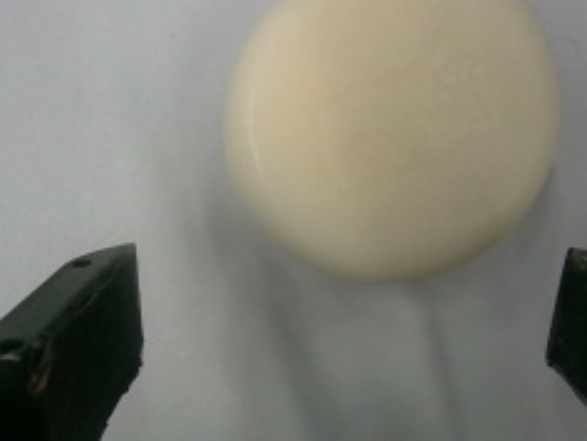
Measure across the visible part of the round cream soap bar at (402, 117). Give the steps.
Real span ≈ 6.2 cm
Endpoints: (229, 117), (556, 117)
Span in pixels = 556 − 229 = 327 px
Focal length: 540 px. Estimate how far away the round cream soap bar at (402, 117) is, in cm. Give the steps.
Depth = focal length × real span ÷ span in pixels = 540 × 6.2 ÷ 327 = 10.2 cm
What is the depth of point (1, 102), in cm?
13.1
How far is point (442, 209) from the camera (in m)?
0.102
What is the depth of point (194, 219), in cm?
13.7
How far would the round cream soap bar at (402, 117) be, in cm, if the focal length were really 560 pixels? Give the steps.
Depth = focal length × real span ÷ span in pixels = 560 × 6.2 ÷ 327 = 10.6 cm
